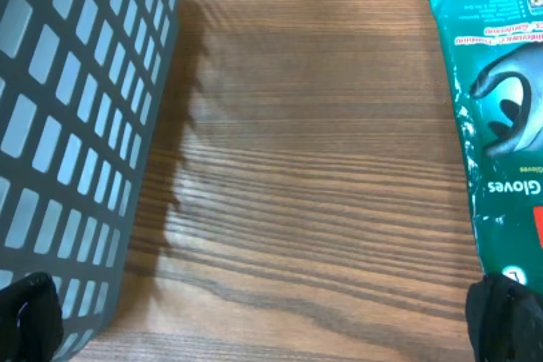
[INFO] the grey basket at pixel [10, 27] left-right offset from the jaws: Left 4 inches
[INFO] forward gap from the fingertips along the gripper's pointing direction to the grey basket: 4 inches
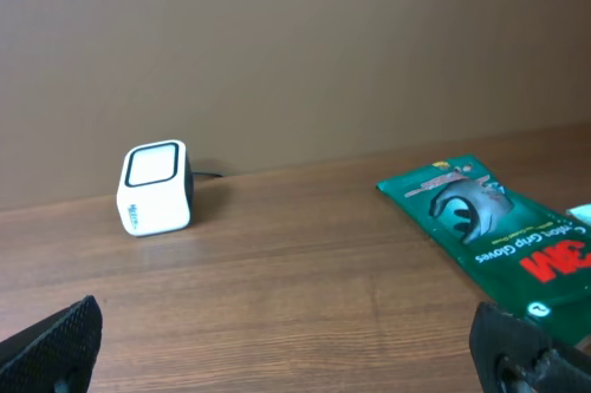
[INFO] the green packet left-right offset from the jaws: Right 9 inches
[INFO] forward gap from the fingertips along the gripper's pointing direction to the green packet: 7 inches
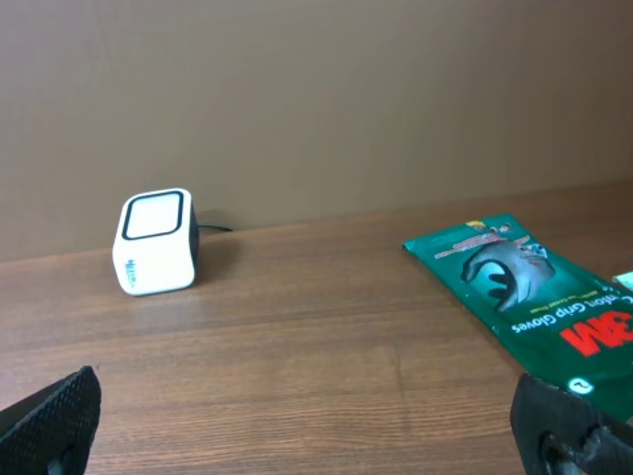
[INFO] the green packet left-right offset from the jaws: Right 9 inches
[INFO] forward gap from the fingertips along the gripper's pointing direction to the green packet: 8 inches
